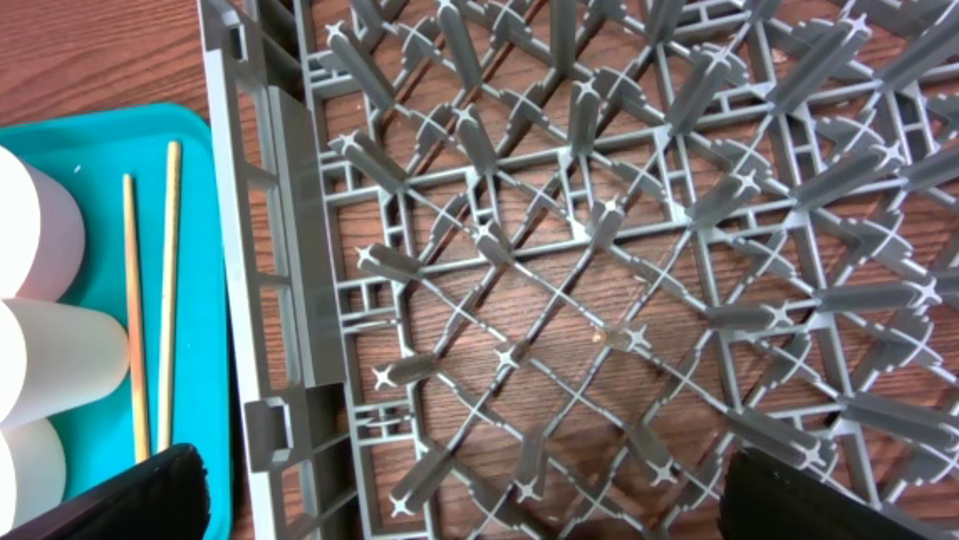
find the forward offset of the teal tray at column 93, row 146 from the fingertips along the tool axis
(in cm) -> roughly 30.4 centimetres
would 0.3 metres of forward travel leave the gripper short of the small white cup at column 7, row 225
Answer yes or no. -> no
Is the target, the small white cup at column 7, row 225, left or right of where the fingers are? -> left
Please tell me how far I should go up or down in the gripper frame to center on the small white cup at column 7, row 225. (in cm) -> down by 3.5 centimetres
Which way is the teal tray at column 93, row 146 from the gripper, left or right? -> left
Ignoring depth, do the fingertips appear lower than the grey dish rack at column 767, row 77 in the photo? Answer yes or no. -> yes
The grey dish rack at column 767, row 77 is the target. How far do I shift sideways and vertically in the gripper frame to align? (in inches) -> right by 6.3 inches, up by 1.9 inches
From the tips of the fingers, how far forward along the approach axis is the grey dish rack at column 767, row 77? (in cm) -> roughly 23.3 centimetres
